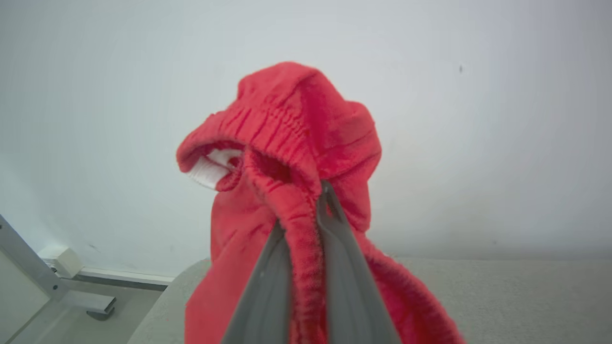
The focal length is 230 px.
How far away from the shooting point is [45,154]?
470 millimetres

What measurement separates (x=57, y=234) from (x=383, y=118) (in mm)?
850

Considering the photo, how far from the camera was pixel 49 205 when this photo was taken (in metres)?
0.541

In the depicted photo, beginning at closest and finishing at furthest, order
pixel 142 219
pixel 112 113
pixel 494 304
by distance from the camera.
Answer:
pixel 494 304 < pixel 112 113 < pixel 142 219

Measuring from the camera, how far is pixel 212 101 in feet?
1.257

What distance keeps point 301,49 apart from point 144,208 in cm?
46.4

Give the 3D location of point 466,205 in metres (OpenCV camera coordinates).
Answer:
(0.292, 0.042, 0.420)

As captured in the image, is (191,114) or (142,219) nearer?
(191,114)

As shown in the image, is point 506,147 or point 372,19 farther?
point 506,147

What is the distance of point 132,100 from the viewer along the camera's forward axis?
0.397 meters

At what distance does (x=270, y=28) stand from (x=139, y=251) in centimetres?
59.5

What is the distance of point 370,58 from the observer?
329 mm

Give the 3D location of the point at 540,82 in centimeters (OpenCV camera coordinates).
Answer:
(33.5, -14.4, 31.6)

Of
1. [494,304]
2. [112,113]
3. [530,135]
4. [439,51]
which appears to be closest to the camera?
[494,304]

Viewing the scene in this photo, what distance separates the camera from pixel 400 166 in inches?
15.73

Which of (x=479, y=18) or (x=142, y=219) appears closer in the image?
(x=479, y=18)

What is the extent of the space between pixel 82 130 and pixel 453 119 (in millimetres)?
664

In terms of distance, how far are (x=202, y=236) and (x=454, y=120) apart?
54.1 centimetres

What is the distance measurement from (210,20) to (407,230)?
0.489 m

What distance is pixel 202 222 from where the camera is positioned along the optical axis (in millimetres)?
509

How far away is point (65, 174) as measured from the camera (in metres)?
0.490

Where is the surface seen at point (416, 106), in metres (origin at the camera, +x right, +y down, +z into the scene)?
(0.168, -0.116, 0.352)

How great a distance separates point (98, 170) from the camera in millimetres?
475
